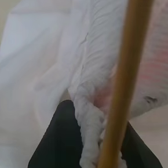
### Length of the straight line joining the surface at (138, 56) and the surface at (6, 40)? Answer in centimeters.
14.8 centimeters

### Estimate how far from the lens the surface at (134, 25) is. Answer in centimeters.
6.1 centimeters

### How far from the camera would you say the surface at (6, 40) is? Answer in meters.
0.186 meters

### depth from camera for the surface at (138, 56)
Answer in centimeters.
6.4 centimeters

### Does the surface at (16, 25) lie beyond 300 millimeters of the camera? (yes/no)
no

